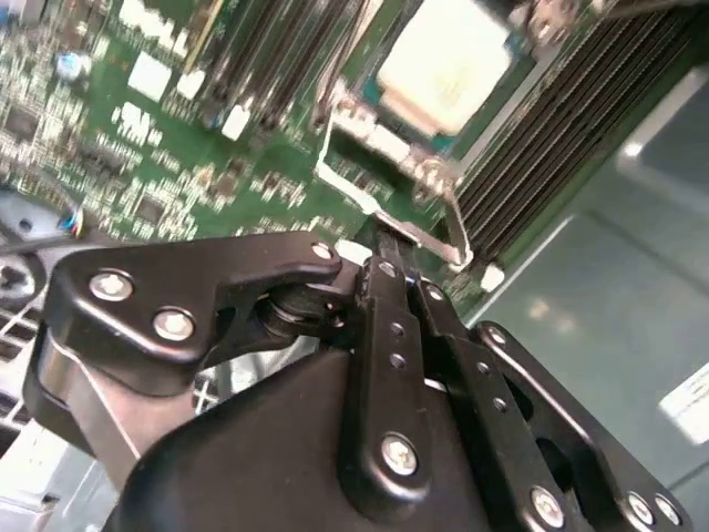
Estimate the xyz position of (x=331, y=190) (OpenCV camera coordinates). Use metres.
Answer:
(-0.010, -0.034, 0.204)

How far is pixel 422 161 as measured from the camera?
195 millimetres

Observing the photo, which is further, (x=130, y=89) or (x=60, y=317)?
(x=130, y=89)

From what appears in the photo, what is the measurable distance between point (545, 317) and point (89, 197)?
0.695ft

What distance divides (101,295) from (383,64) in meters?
0.14

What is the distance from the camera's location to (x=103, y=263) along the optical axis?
7.2cm

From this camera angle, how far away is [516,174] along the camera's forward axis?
20.2 centimetres

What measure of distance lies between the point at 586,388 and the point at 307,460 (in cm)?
13.6

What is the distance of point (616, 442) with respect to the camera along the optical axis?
3.82 inches

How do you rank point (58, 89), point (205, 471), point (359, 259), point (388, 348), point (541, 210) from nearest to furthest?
point (205, 471)
point (388, 348)
point (359, 259)
point (58, 89)
point (541, 210)

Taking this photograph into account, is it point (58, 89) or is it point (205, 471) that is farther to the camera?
point (58, 89)

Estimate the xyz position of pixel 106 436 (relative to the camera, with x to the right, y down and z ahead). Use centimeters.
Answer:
(-3.5, 2.4, 6.1)

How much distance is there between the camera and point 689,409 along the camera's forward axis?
0.13 meters

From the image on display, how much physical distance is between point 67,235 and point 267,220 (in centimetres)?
8.9

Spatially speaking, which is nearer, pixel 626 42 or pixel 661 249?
pixel 661 249

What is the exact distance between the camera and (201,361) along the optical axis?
0.224 ft

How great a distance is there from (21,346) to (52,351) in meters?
0.18

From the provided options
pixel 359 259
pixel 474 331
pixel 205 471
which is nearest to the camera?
pixel 205 471

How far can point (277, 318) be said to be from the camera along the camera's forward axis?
4.27 inches

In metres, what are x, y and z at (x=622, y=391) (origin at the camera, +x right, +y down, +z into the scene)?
(0.092, 0.044, 0.148)

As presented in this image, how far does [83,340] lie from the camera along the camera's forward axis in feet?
0.21

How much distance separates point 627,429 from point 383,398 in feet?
0.37

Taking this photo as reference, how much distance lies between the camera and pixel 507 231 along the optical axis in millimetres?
217
